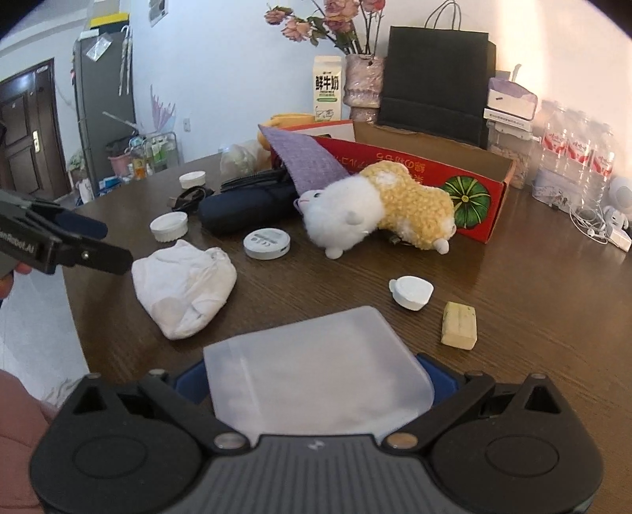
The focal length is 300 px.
- From the camera, which is not to the left of the other, the yellowish block at <459, 318> or the small white cap at <264, 243>?
= the yellowish block
- If I put my fingers on the right side of the yellowish block at <459, 318>, from the camera's view, are they between the yellowish block at <459, 318> and the small white cap at <264, 243>?
= no
